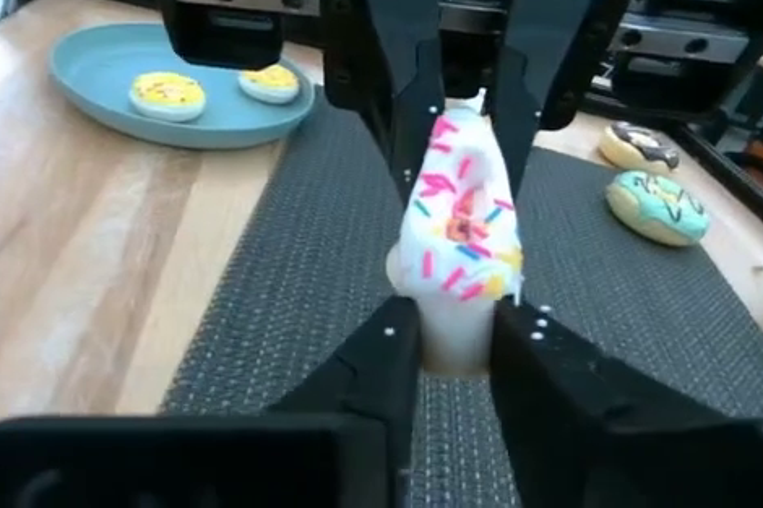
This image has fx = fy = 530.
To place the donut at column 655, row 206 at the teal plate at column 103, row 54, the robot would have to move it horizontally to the left in the image.
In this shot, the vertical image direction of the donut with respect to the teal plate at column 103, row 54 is down.
